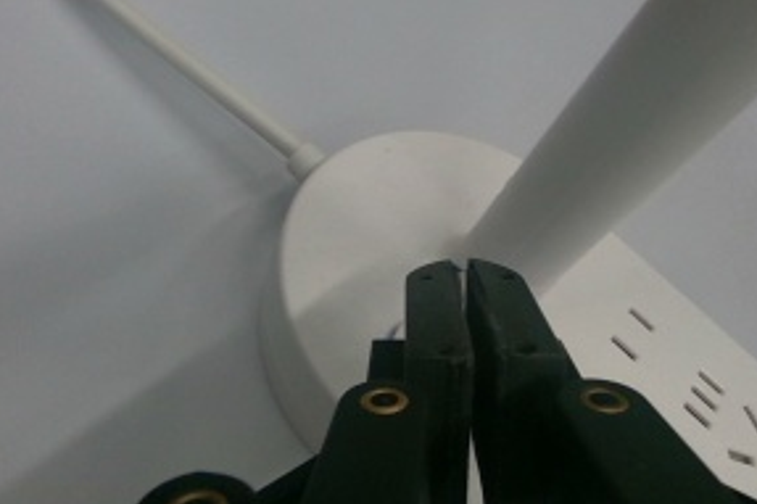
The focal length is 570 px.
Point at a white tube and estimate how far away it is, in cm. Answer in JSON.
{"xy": [737, 11], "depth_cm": 7.3}
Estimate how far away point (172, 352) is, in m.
0.13
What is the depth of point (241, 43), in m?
0.20
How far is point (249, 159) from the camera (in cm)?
17.1
